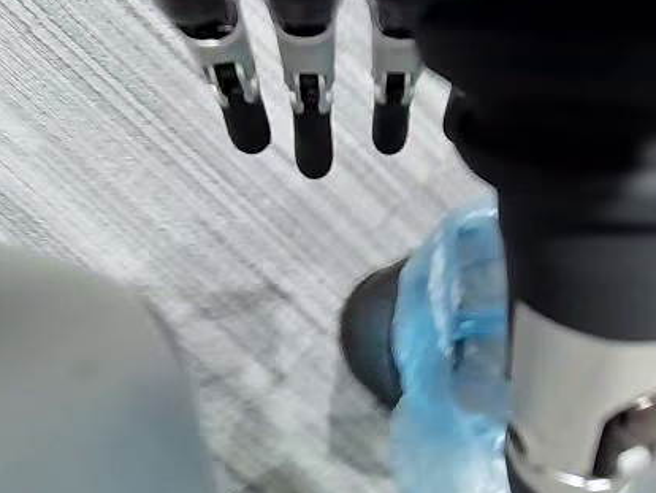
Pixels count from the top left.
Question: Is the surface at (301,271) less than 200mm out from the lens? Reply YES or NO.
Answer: NO.

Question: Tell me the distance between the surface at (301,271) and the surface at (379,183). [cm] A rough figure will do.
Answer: 16cm.

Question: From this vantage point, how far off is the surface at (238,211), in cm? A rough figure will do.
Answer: 58cm.

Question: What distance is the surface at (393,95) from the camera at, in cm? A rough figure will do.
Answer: 16cm.

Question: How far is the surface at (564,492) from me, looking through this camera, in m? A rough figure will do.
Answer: 0.08m.

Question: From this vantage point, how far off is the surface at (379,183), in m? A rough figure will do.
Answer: 0.64m.

